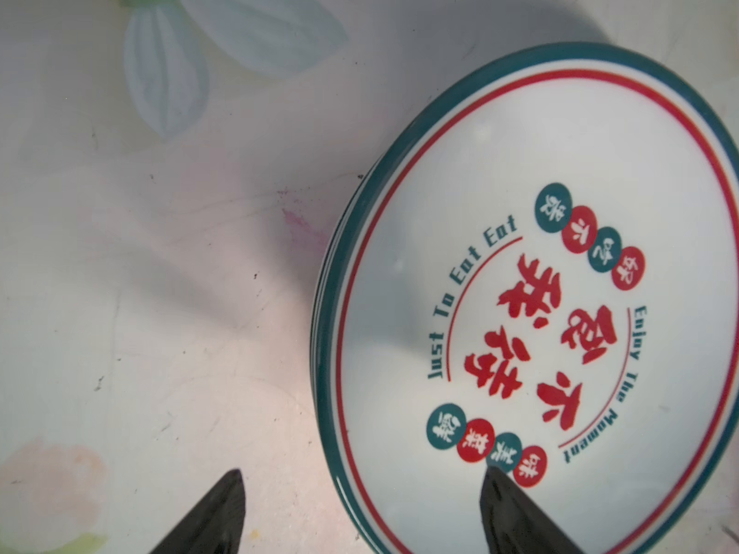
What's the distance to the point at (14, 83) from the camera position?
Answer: 111 millimetres
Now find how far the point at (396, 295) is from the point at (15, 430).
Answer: 156 millimetres
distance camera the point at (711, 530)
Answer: 224 millimetres
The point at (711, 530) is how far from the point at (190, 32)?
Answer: 429 millimetres
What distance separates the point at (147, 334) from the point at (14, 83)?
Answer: 93 millimetres
